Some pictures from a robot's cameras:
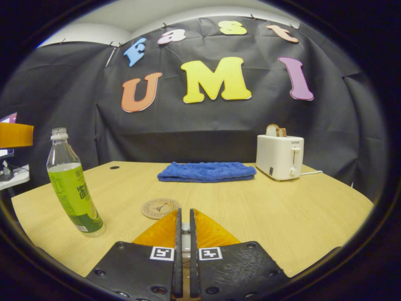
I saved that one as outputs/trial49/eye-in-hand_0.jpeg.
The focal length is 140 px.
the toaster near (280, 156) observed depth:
38.1 cm
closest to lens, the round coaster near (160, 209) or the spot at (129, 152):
the round coaster near (160, 209)
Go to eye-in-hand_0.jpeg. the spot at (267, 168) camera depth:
45.9 cm
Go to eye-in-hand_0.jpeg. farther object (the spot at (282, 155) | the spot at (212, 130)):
the spot at (212, 130)
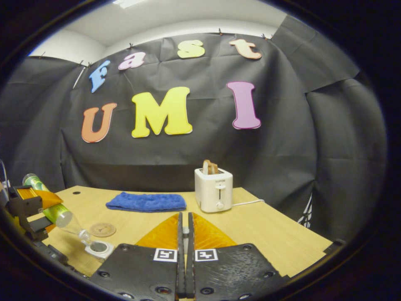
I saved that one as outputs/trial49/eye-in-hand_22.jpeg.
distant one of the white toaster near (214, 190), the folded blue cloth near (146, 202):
the folded blue cloth
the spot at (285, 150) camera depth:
62.3 cm
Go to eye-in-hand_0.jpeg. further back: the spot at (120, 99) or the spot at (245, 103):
the spot at (120, 99)
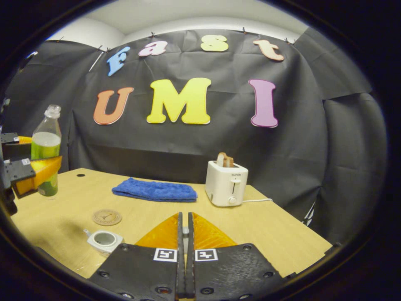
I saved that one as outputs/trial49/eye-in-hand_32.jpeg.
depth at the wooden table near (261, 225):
31.1 cm
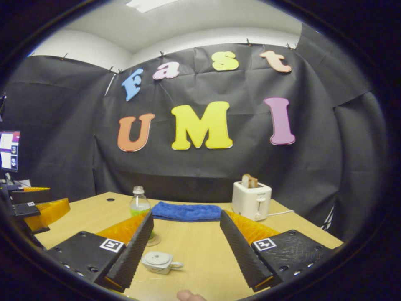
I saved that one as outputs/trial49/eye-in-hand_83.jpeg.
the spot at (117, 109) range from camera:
92.5 cm
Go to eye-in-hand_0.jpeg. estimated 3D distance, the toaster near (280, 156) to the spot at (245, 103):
34.6 cm
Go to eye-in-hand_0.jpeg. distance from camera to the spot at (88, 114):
67.3 cm
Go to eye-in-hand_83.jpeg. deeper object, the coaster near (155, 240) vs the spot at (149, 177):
the spot at (149, 177)
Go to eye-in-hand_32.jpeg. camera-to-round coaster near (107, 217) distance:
27.3 cm
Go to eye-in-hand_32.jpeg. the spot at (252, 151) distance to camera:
65.2 cm
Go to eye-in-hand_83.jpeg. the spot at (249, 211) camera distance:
44.2 cm
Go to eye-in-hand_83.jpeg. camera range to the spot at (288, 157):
61.6 cm
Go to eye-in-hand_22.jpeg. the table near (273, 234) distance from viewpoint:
26.1 cm
